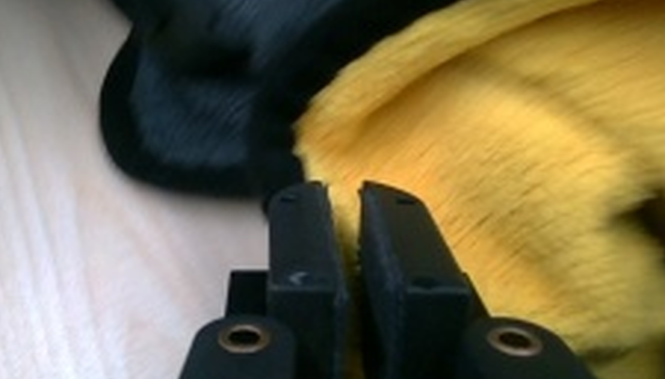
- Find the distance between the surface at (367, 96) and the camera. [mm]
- 100 millimeters
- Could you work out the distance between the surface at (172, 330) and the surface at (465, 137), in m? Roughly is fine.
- 0.08 meters
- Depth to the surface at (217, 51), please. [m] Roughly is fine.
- 0.15 meters
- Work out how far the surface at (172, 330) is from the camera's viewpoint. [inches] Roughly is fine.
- 5 inches
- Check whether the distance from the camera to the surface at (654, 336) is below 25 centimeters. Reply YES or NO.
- YES
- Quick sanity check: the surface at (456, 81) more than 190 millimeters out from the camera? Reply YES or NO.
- NO
